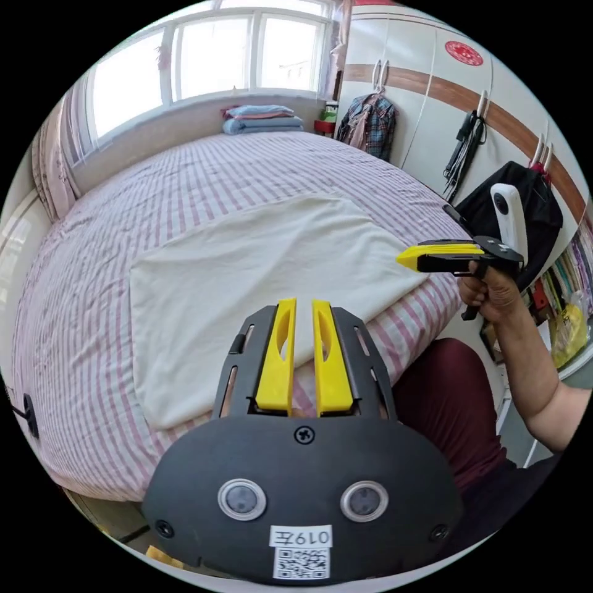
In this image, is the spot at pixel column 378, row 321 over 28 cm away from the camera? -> yes
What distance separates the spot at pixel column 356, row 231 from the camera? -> 52.6 cm
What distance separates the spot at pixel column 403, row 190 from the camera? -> 85.0 cm
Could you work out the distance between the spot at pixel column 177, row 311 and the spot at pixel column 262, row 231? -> 32.1 cm
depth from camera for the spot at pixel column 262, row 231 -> 48.6 cm
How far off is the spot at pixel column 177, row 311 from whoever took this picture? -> 34.3 cm
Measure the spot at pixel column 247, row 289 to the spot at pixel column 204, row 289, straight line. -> 10.6 cm
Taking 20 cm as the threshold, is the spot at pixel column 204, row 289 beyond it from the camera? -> yes
